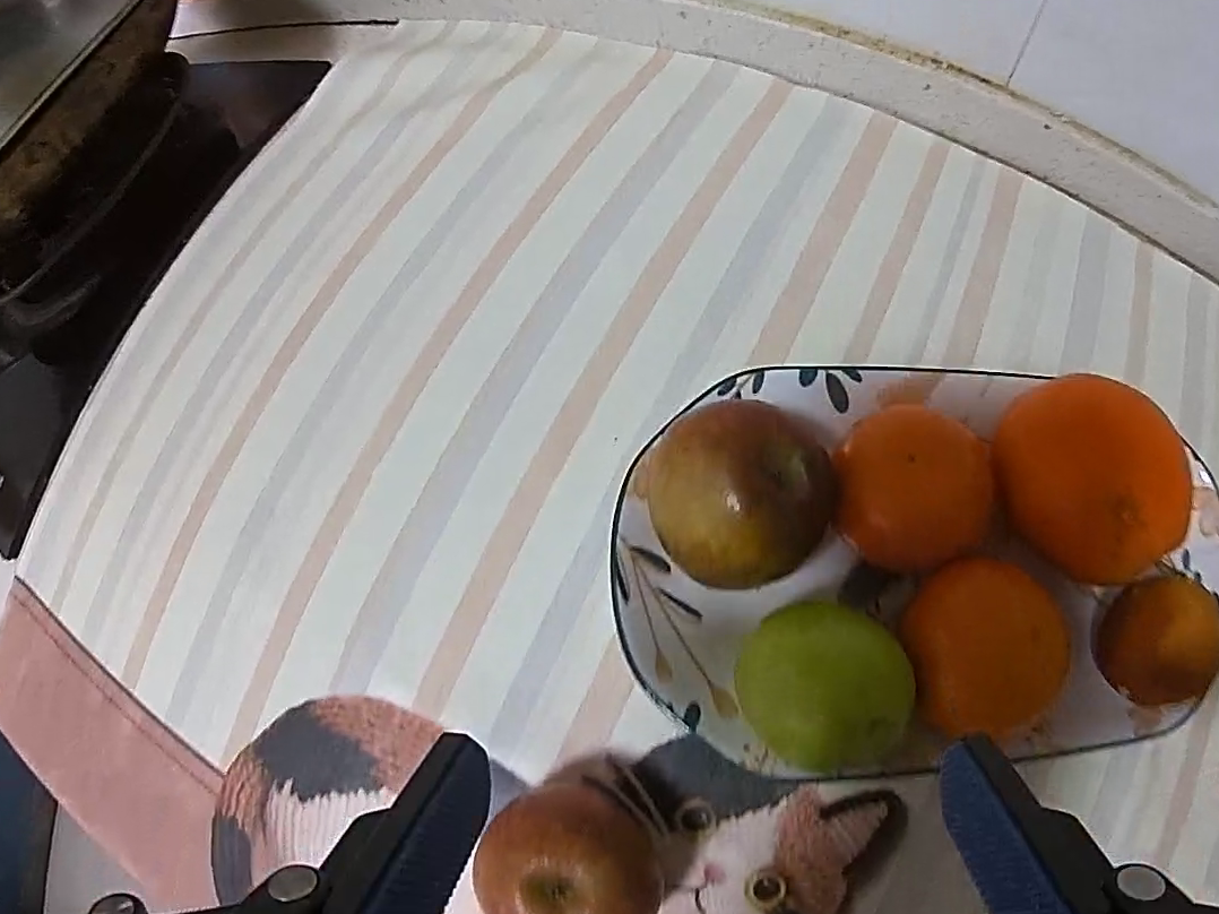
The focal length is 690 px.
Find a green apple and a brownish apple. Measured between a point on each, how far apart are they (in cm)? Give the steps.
Green apple: at (822, 680), depth: about 20.5 cm
Brownish apple: at (565, 863), depth: about 19.2 cm
Gap across the image: about 9.5 cm
Depth gap = 20.5 - 19.2 = 1.3 cm
Total distance = sqrt(gap across the image^2 + depth gap^2) = sqrt(9.5^2 + 1.3^2) = 9.6 cm
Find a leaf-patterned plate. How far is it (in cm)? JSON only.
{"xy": [684, 634], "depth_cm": 25.4}
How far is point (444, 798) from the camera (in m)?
0.095
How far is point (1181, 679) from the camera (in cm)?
21.6
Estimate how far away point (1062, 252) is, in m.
0.325
